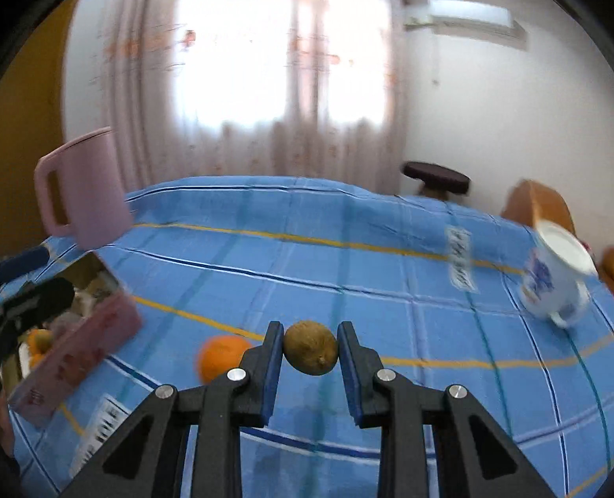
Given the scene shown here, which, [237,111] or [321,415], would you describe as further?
[237,111]

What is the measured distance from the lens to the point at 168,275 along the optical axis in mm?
264

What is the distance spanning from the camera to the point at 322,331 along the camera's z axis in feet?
0.359

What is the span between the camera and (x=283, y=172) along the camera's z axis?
138.8cm

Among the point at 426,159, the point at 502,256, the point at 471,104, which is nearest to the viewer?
the point at 502,256

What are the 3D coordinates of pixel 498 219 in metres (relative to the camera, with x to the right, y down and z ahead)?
(0.297, -0.053, 0.288)

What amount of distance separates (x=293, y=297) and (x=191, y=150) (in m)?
0.997

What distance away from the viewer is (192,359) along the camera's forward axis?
0.551 feet

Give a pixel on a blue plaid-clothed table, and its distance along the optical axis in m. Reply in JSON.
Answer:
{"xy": [306, 239], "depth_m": 0.318}

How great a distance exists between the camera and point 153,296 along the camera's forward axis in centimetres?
23.1

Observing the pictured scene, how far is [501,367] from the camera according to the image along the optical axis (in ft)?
0.473

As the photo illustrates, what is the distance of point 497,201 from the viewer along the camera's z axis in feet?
5.586

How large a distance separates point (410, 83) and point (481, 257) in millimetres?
2423

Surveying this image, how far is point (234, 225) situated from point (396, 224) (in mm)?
230

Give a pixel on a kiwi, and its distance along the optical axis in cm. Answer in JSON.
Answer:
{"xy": [310, 352], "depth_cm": 10.2}

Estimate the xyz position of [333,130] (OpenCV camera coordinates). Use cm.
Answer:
(18.2, -82.4, 151.9)

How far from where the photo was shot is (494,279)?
0.250 m

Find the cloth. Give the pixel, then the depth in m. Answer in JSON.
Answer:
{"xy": [345, 251], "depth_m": 0.301}

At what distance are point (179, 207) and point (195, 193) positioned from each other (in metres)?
0.039

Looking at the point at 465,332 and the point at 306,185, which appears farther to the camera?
the point at 306,185

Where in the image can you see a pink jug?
(85, 192)

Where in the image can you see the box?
(75, 349)
